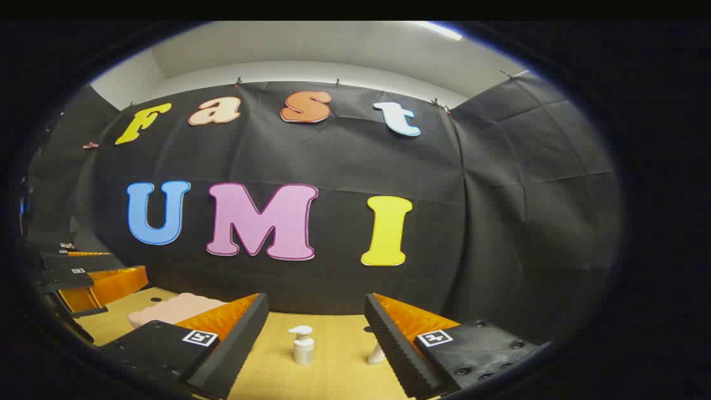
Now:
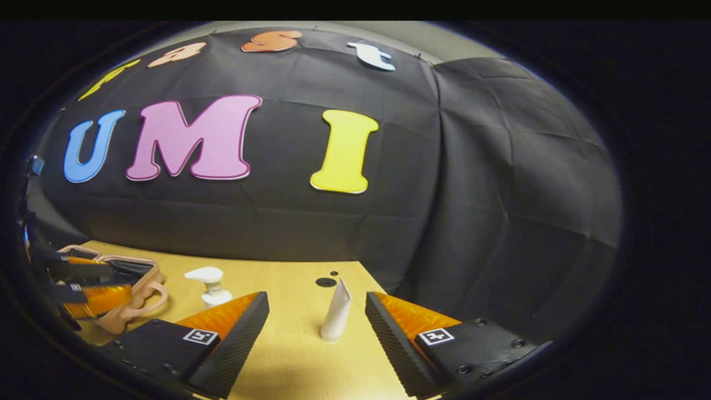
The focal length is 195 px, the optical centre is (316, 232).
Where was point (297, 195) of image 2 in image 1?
[350, 267]
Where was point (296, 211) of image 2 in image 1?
[351, 282]
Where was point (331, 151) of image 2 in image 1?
[376, 234]
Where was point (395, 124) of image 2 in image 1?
[427, 200]
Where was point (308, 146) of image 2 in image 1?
[358, 229]
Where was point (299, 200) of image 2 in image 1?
[352, 271]
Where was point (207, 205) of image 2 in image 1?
[279, 277]
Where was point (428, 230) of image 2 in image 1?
[456, 283]
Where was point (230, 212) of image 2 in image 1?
[299, 283]
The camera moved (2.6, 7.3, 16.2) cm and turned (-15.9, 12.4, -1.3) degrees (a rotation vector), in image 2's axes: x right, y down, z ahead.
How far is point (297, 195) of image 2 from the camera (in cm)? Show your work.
Match in image 1: (350, 267)
Lens distortion: too large to triangulate
Estimated depth ≈ 48.6 cm
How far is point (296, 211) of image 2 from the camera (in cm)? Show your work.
Match in image 1: (351, 282)
Lens distortion: too large to triangulate
Estimated depth ≈ 50.8 cm
